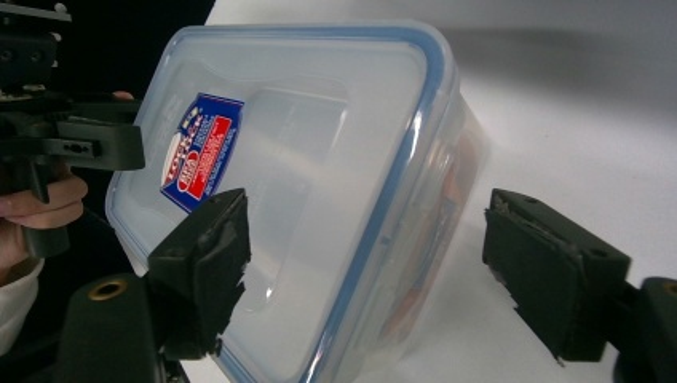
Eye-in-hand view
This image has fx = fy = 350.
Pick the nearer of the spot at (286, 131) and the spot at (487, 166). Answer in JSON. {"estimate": "spot at (286, 131)"}
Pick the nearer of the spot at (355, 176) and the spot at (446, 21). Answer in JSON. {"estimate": "spot at (355, 176)"}
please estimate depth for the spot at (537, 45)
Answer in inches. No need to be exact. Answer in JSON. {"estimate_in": 6}
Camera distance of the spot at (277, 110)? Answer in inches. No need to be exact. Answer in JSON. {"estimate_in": 5}
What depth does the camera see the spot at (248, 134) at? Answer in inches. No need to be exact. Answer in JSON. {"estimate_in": 5}
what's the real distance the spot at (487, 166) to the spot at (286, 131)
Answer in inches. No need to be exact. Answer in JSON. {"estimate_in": 3}
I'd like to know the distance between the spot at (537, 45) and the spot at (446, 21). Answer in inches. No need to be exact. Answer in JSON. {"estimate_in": 2}
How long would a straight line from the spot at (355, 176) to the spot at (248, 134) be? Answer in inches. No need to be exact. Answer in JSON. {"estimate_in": 2}
